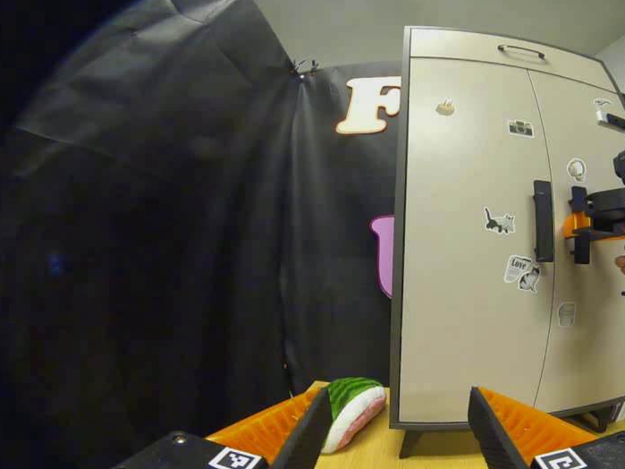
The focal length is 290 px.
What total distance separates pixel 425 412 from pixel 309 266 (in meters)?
0.604

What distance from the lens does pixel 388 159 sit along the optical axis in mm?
842

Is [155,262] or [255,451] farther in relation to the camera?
[155,262]

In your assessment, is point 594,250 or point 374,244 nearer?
point 594,250

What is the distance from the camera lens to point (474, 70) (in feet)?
1.318

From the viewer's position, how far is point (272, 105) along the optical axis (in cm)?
83.3

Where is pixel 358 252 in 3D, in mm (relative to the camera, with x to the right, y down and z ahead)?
(136, 62, 849)

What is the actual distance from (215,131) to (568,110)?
0.733m

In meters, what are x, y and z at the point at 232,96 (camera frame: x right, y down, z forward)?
(-0.232, -0.391, 0.632)

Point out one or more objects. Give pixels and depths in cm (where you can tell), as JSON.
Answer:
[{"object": "small handle", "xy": [519, 50]}, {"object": "beige double-door shoe cabinet", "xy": [473, 315], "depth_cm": 35.7}]

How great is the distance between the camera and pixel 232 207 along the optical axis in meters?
0.705

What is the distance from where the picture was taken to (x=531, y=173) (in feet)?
1.137

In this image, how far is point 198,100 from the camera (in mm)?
532

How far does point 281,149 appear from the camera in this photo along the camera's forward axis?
920 millimetres

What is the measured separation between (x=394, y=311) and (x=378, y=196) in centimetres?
51.8

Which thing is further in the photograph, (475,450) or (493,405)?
(475,450)

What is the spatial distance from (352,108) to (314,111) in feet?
0.500

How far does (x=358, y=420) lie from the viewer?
19.49 inches
